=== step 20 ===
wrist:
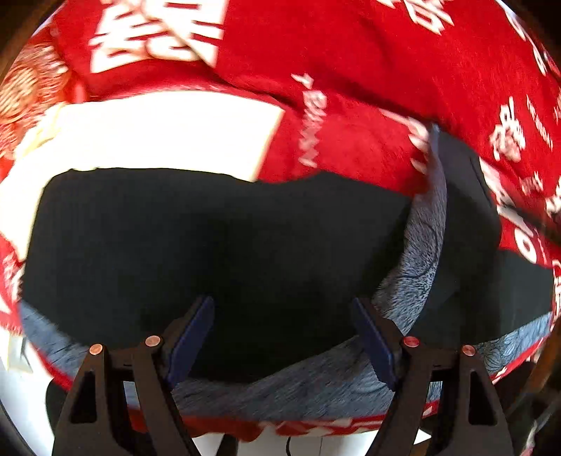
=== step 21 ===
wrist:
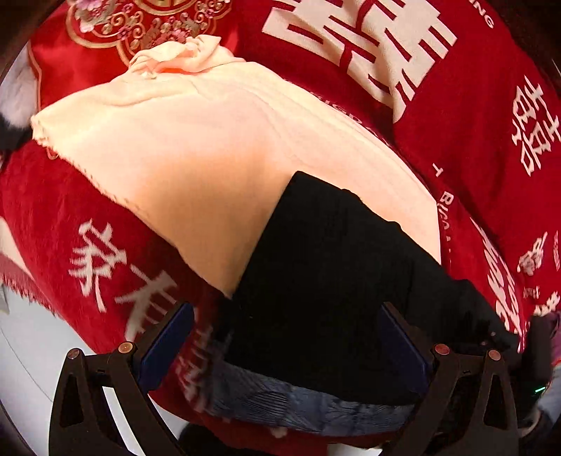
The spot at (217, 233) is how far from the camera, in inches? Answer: 5.6
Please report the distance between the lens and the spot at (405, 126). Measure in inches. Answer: 13.5
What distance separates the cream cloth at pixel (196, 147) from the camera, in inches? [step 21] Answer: 6.4
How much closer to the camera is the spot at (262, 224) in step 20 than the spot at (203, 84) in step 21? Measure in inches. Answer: 2.1
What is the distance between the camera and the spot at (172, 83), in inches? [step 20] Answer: 12.3
